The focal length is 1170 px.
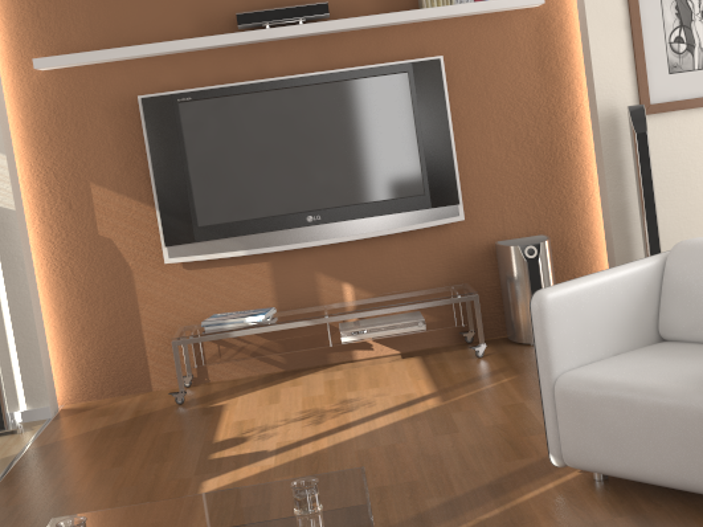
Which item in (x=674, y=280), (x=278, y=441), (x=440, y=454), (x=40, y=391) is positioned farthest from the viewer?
(x=40, y=391)

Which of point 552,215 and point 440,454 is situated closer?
point 440,454

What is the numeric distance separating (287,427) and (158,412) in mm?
939

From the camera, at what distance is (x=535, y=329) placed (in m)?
3.86

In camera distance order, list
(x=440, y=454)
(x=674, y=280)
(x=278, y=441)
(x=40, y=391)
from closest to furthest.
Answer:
(x=674, y=280) < (x=440, y=454) < (x=278, y=441) < (x=40, y=391)

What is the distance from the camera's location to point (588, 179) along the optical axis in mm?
6333

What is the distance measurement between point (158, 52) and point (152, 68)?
0.70 ft

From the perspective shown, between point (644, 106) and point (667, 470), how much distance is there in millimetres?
2800

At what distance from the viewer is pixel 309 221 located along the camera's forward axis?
6211 mm

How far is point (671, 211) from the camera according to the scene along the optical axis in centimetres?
612

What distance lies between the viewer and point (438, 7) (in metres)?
6.00

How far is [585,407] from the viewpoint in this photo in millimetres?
3745

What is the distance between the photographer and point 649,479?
11.8 ft

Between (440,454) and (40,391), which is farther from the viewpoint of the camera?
(40,391)

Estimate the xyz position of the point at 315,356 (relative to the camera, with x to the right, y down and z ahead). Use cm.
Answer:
(-19, 50, 640)

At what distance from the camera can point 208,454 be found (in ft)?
16.3

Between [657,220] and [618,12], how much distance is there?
110 centimetres

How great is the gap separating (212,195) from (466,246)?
1385 mm

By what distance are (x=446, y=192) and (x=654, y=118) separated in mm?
1162

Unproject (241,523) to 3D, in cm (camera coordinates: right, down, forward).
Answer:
(-29, 68, 314)

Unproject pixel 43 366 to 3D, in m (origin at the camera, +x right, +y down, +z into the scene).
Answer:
(-1.56, 0.52, 6.10)

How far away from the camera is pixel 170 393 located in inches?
235

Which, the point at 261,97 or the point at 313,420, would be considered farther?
the point at 261,97
